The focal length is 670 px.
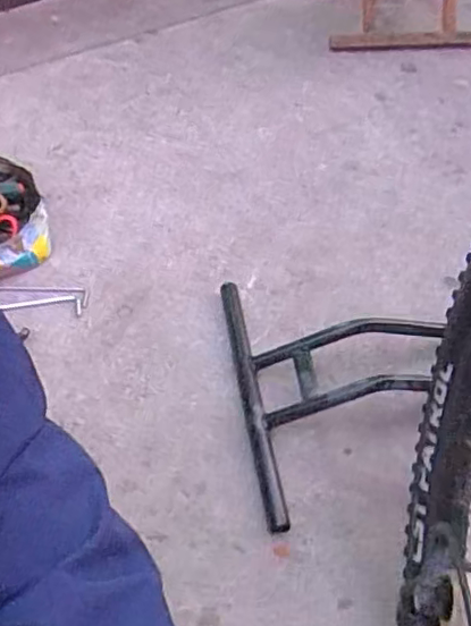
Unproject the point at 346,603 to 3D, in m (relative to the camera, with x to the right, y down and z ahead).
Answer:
(0.114, 0.301, 0.704)

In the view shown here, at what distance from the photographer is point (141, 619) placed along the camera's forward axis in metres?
0.29

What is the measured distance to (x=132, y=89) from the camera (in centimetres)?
123.1

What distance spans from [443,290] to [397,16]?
0.71 meters

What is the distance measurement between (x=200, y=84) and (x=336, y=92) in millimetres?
245

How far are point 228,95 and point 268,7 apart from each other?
30.1cm

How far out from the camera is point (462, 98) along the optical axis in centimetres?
111.5

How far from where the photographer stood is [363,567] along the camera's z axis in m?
0.72

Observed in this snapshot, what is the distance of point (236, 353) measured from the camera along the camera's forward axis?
0.89m

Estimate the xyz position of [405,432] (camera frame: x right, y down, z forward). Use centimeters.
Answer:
(20.3, 14.3, 81.7)

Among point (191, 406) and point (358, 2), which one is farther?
point (358, 2)

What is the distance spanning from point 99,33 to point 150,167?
16.49 inches

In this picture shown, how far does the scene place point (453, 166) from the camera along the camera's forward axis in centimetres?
105.6

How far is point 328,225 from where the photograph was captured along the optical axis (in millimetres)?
1021

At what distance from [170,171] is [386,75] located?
0.42 metres

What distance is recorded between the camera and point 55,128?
1159mm

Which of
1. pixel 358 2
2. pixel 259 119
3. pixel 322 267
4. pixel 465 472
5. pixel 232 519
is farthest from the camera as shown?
pixel 358 2

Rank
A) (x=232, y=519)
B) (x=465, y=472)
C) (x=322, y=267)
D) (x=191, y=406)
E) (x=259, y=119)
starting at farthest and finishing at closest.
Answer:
(x=259, y=119) > (x=322, y=267) > (x=191, y=406) > (x=232, y=519) > (x=465, y=472)

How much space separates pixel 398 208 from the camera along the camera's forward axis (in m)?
1.04

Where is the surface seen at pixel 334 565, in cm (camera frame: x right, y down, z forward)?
(10.5, 27.0, 72.8)

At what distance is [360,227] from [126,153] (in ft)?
1.36

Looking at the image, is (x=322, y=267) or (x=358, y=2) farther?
(x=358, y=2)

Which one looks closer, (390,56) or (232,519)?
(232,519)
